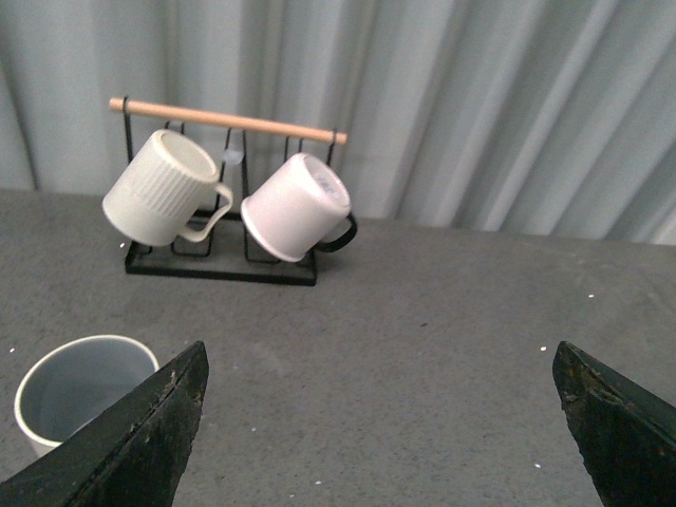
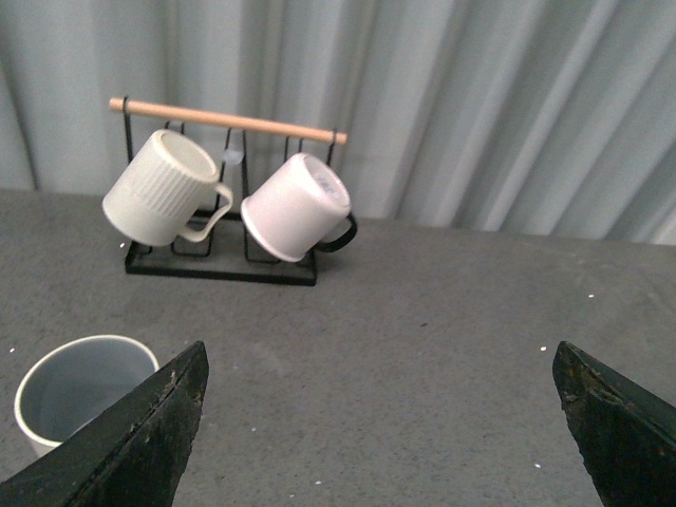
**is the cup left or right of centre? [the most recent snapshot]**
Left

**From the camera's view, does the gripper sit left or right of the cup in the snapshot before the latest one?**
Right

